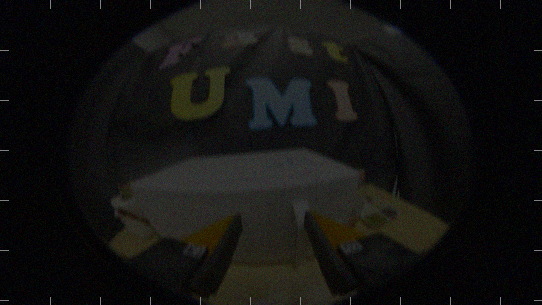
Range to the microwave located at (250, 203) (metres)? about 0.159 m
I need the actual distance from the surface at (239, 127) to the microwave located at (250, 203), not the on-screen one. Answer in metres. about 0.518 m
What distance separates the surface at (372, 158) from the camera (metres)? about 0.684 m
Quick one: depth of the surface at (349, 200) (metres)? about 0.175 m
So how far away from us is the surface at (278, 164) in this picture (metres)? about 0.253 m
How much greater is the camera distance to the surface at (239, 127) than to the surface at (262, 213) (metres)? about 0.454 m
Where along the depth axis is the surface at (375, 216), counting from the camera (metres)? about 0.318 m
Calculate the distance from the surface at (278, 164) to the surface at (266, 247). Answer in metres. about 0.171 m
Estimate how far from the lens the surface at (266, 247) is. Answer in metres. about 0.173 m
